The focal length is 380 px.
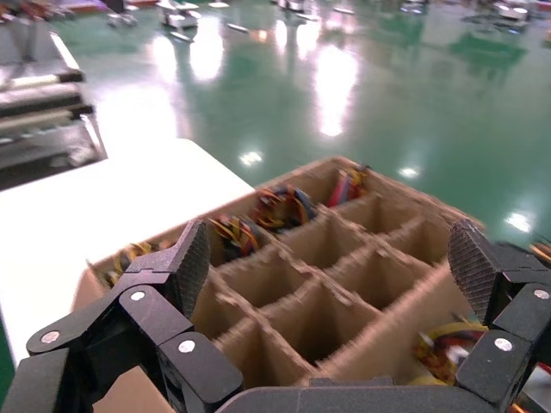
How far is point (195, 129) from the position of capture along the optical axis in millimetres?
2642

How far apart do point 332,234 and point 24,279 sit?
61.9 centimetres

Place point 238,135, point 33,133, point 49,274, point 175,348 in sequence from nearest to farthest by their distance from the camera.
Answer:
point 175,348, point 49,274, point 33,133, point 238,135

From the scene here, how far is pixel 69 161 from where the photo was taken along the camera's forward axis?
5.295 ft

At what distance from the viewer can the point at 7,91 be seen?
1.207 metres

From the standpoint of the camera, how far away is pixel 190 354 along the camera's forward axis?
8.2cm

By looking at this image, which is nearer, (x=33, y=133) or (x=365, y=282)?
(x=365, y=282)

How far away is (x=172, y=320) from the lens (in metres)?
0.093

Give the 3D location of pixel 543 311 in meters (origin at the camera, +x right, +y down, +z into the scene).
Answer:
(0.066, 0.026, 0.087)

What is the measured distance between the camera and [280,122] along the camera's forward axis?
2.704 metres

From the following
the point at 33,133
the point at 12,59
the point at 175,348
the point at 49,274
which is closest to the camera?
the point at 175,348

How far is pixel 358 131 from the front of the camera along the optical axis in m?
2.583

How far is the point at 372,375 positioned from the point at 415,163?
2073 millimetres

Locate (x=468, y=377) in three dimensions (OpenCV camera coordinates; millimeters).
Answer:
(37, 33, 69)

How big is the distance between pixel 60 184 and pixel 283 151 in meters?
1.561

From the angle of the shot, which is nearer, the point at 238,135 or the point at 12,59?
the point at 12,59

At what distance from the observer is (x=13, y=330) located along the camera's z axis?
667mm

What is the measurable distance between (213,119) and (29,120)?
1.598 metres

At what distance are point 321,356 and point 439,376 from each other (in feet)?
0.468

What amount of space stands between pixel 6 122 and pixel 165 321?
1.416 metres

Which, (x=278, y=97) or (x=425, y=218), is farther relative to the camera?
(x=278, y=97)

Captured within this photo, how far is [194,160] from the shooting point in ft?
3.437

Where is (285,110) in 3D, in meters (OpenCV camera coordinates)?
(0.079, -0.726, 2.851)
